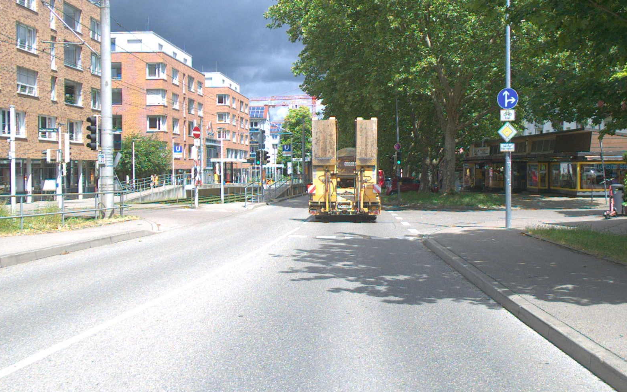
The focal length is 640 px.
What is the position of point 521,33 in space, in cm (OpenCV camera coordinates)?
(287, -214, 876)

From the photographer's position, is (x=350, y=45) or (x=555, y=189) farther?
(x=555, y=189)

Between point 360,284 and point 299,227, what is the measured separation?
11341 millimetres

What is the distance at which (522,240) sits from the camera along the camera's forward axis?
1419 centimetres

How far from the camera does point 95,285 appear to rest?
9.24m

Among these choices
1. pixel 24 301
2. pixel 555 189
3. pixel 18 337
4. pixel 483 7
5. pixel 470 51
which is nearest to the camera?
pixel 18 337

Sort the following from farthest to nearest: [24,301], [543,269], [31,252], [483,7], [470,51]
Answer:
[470,51] → [31,252] → [543,269] → [483,7] → [24,301]

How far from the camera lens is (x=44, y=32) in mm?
45213

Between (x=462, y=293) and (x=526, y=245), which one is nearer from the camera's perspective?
(x=462, y=293)

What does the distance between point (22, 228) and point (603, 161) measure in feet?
105

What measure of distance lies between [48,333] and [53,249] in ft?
20.4

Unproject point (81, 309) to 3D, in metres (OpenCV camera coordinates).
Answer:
(-2.73, 1.27, 7.70)

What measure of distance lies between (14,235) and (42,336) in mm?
10177

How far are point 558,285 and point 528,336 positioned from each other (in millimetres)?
2290

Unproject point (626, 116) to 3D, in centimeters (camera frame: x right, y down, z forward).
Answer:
(475, -115, 960)

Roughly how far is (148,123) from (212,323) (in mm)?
67818

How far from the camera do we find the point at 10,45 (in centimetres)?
4098

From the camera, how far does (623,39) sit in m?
8.08

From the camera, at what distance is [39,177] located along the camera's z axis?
1833 inches

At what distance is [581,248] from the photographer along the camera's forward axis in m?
12.1

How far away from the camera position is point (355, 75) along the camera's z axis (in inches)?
1320

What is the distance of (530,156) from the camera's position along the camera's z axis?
1727 inches

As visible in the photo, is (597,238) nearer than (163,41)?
Yes
